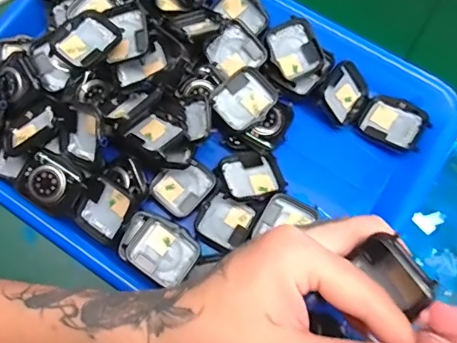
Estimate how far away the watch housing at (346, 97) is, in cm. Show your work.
Opposite edges: (330, 72), (356, 116)
Actual size ≈ 3.8 cm
Size in the image = √((356 - 330)² + (116 - 72)²) = 51 px
Focal length ≈ 450 px
Depth = focal length · actual size / size in the image = 450 · 3.8 / 51 = 33.5 cm
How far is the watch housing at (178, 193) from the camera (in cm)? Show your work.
Opposite edges: (202, 166), (163, 207)
Actual size ≈ 4.1 cm
Size in the image = √((202 - 163)² + (207 - 166)²) = 57 px
Depth = focal length · actual size / size in the image = 450 · 4.1 / 57 = 32.4 cm
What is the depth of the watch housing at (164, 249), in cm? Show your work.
Opposite edges: (127, 225), (190, 270)
Actual size ≈ 5.3 cm
Size in the image = √((190 - 127)² + (270 - 225)²) = 77 px
Depth = focal length · actual size / size in the image = 450 · 5.3 / 77 = 31.0 cm
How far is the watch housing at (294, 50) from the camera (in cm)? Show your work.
Opposite edges: (278, 25), (306, 77)
Actual size ≈ 4.4 cm
Size in the image = √((306 - 278)² + (77 - 25)²) = 59 px
Depth = focal length · actual size / size in the image = 450 · 4.4 / 59 = 33.6 cm
